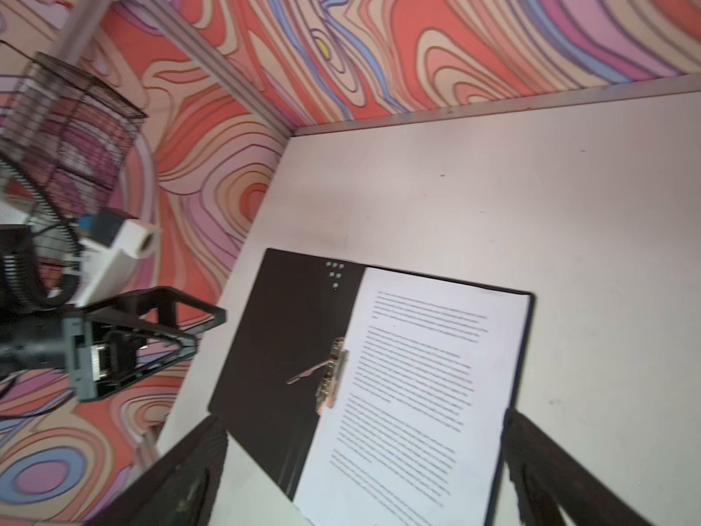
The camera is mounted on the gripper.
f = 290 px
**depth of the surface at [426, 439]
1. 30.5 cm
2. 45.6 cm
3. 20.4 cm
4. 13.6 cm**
1

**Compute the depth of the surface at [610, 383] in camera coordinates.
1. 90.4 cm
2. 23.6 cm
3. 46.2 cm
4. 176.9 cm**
2

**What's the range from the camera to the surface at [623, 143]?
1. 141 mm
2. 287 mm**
2

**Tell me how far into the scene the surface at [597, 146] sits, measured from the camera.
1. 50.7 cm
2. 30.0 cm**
2

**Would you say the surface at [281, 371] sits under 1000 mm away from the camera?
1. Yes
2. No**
1

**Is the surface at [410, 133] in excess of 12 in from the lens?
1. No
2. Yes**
2

